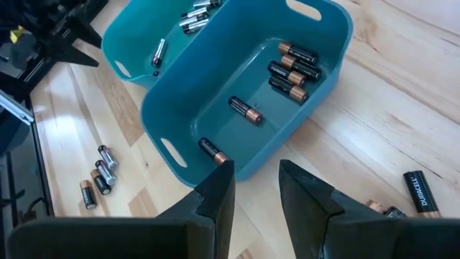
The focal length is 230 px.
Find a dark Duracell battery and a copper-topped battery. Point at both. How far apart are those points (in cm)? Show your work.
Dark Duracell battery: at (414, 177), depth ≈ 18.9 cm
Copper-topped battery: at (288, 75), depth ≈ 26.5 cm
Gap across the image ≈ 13.3 cm
Depth gap = 26.5 - 18.9 = 7.6 cm
Distance = √(gap across the image² + depth gap²) = √(13.3² + 7.6²) = 15.3 cm
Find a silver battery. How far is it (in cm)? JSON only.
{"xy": [108, 175], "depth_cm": 35.2}
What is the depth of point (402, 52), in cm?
23.4
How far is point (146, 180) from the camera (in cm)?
33.1
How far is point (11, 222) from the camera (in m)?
0.446
